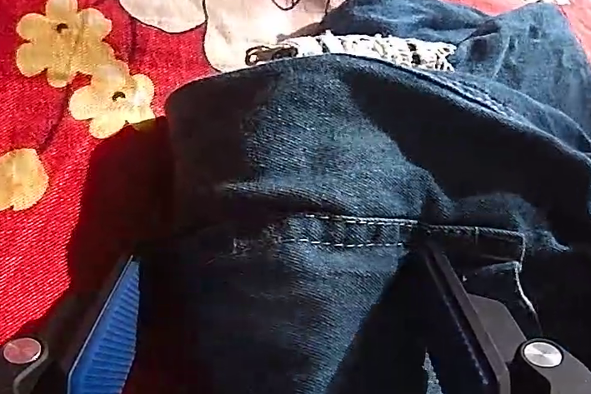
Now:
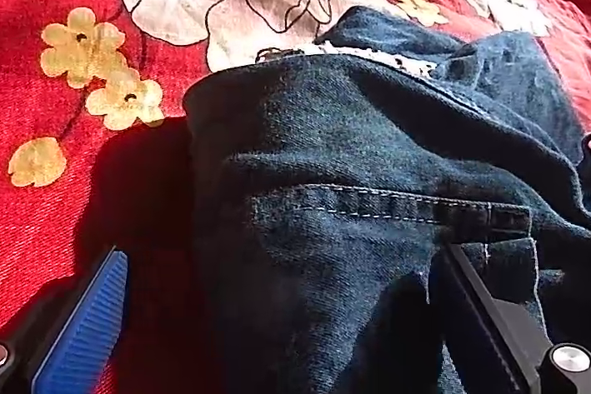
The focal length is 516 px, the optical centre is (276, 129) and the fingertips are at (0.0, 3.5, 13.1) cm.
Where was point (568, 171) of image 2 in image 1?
[587, 171]
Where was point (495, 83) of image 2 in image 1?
[521, 63]
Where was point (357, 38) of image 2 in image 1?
[369, 18]
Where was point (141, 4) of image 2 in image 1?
out of view
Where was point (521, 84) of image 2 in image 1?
[548, 63]
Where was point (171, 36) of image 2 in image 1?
[163, 21]
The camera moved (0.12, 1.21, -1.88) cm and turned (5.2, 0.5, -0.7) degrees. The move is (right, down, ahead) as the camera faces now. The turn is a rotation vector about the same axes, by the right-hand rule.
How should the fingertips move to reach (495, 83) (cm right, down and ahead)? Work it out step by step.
Match in image 1: (521, 63)
Lens distortion: noticeable, but triangulation still works here
With the camera's turn undone = (521, 63) rotated by (-5.2, -0.5, 0.7) degrees = (514, 113)
Shift in y = 113 - 83 = 30 px
Pixels from centre = 113 - 129 = -16 px
Depth = (focal length * move down - pixels from centre * move ahead) / shift = (516 * 1.21 - (-16) * (-1.88)) / 30 = (624.36 - 30.08) / 30 = 594.28 / 30 = 19.8 cm
Right of the camera: about 9.0 cm
Down from the camera: about -1.9 cm
Offset = (right, down, depth) - fingertips = (9.0, -1.9, 19.8) - (0.0, 3.5, 13.1) = (9.0, -5.4, 6.7) cm
Between the fingers? no
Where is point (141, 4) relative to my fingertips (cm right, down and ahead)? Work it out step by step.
Match in image 1: out of view, so can't triangulate
Estimated depth: about 17.2 cm
Right of the camera: about -4.7 cm
Down from the camera: about -4.4 cm
Offset = (right, down, depth) - fingertips = (-4.7, -4.4, 17.2) - (0.0, 3.5, 13.1) = (-4.7, -7.9, 4.1) cm
Between the fingers? no
